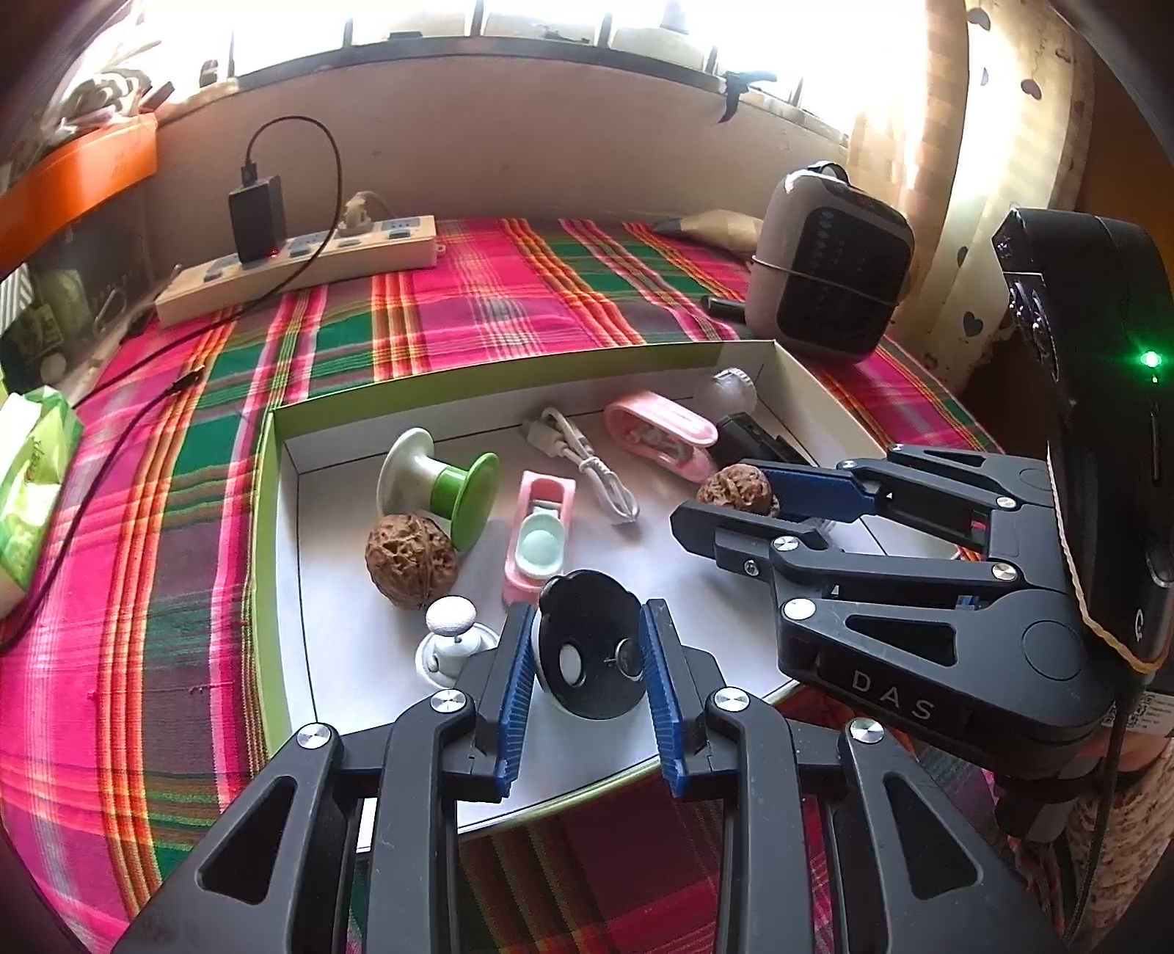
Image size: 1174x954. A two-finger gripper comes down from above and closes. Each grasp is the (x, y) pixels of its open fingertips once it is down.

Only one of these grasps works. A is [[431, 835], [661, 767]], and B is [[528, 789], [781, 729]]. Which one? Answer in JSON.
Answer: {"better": "A", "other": "finger_hits_object"}

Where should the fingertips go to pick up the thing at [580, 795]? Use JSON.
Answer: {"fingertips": [[531, 762], [569, 850]]}

